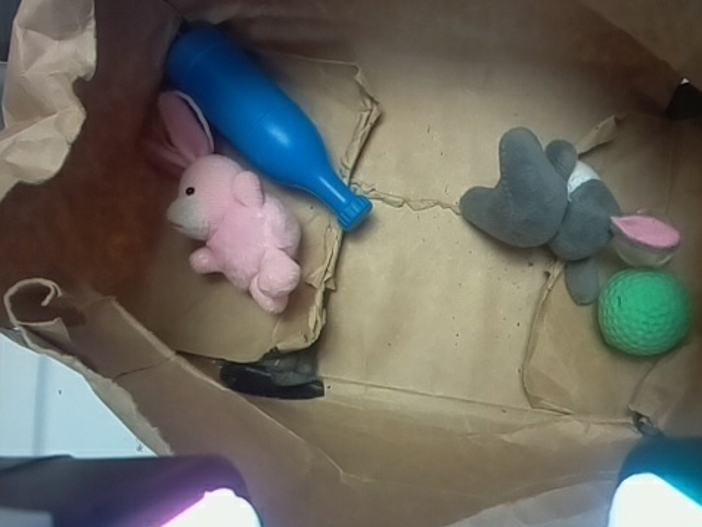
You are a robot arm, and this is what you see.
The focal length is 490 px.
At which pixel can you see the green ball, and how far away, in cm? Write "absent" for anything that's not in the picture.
<645, 312>, 21.2cm
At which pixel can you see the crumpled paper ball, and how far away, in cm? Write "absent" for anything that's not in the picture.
absent
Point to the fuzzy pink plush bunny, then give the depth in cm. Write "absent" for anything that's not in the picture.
<235, 219>, 21.6cm
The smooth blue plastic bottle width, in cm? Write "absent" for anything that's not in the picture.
approx. 3.5cm
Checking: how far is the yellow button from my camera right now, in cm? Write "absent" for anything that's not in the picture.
absent
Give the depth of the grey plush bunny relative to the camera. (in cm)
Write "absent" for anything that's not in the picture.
approx. 19.6cm
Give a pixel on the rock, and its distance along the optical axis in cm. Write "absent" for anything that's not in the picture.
absent
